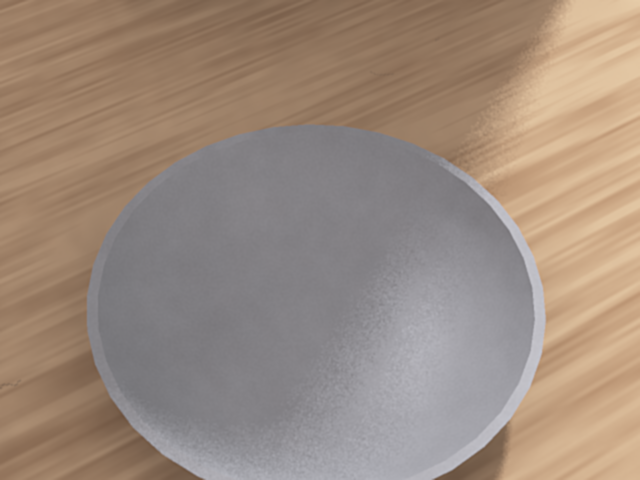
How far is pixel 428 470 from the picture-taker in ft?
0.971

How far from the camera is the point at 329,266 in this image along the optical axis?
0.359 m

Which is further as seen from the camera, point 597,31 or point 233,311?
point 597,31

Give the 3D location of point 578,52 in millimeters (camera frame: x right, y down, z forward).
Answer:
(94, -68, 425)

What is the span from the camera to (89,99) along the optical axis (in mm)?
404

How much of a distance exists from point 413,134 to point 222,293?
0.093 m

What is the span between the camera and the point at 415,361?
339 mm

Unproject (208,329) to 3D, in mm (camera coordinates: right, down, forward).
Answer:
(-33, 26, 344)

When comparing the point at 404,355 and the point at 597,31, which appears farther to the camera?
the point at 597,31

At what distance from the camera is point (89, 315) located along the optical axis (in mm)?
321

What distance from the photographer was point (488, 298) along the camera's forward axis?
1.124 feet

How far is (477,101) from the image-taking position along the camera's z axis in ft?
1.341

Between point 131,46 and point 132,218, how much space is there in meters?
0.100

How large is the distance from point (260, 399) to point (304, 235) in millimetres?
59

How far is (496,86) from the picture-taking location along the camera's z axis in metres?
0.414

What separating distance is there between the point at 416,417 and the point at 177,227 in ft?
0.303

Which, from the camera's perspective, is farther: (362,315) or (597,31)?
(597,31)

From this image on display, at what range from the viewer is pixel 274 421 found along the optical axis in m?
0.326

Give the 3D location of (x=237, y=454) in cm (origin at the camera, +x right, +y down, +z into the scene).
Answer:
(-2.2, 5.7, 31.2)

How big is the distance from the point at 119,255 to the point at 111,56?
10.7 cm

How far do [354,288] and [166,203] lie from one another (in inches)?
2.45
